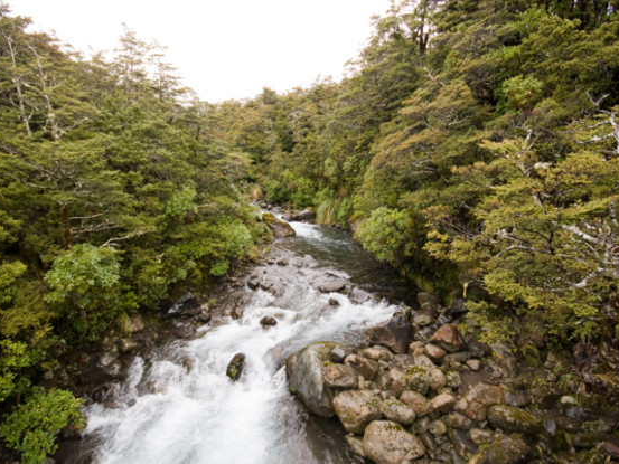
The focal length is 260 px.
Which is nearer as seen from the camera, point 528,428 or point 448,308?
point 528,428

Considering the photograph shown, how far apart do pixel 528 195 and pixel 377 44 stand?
20.6m

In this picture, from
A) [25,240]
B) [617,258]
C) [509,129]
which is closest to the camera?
[617,258]

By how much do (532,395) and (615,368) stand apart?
1821 millimetres

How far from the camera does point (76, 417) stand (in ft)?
21.0

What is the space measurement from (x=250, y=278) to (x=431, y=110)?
12.1 meters

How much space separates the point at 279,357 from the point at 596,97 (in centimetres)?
1385

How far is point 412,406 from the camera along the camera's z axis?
264 inches

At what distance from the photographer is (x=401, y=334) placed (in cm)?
912

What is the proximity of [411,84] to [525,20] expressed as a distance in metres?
6.63

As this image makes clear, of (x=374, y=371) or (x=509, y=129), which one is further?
(x=509, y=129)

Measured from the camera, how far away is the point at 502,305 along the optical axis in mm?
8771

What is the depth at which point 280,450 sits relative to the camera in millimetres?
6372

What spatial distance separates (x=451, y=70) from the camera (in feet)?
42.0

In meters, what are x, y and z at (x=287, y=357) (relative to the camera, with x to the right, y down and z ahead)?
(-0.82, 4.43, 9.04)

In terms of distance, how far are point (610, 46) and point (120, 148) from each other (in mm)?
15857

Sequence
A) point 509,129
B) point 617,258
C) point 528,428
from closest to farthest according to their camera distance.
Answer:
1. point 617,258
2. point 528,428
3. point 509,129

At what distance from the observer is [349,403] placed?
22.2 feet

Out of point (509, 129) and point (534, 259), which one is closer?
point (534, 259)

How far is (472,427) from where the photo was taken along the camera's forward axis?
6.23 m

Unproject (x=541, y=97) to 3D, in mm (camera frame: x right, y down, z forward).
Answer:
(8558, -4987, 9791)

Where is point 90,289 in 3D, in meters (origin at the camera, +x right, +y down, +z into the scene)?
(-6.86, 1.78, 7.78)

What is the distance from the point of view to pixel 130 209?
9.29 metres
